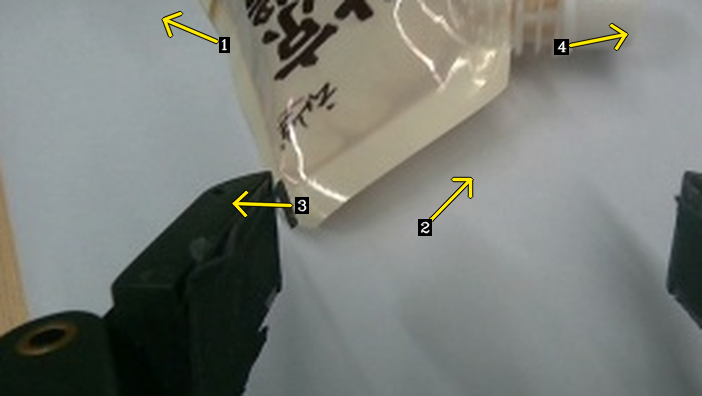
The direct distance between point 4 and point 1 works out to 13.7 cm.
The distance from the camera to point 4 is 12.6 cm.
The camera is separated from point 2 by 13.2 cm.
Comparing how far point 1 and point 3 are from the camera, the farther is point 1.
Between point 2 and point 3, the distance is 6.4 cm.
